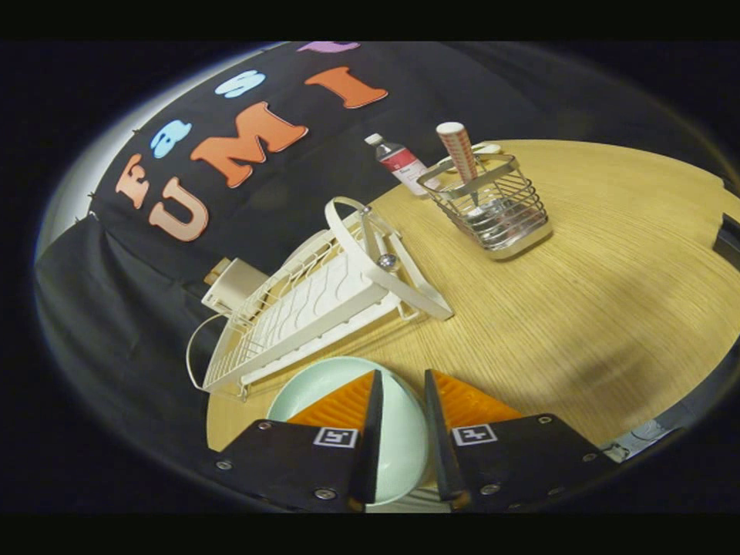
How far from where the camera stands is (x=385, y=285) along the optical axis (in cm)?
17.4

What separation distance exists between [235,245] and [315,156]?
0.467 meters

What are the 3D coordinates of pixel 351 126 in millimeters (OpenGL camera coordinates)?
(-66, 503, -610)

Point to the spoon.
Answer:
[459, 150]

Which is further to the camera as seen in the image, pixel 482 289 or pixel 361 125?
pixel 361 125

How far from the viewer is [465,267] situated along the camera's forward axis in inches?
9.00

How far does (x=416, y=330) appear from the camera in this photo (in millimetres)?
218

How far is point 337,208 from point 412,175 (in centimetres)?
37.6

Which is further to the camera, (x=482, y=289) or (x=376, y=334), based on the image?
(x=376, y=334)

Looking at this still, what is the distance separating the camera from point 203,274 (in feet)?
2.954

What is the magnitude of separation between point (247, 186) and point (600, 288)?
881mm

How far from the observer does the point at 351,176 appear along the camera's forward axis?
709 mm

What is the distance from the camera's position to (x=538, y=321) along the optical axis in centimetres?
14.0

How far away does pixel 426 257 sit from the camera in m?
0.286

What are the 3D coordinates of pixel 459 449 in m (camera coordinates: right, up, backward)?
(0.025, -0.059, -0.055)

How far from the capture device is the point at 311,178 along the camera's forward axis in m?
0.706

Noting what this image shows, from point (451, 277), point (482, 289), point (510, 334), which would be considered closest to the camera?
point (510, 334)

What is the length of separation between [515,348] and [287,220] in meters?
0.794
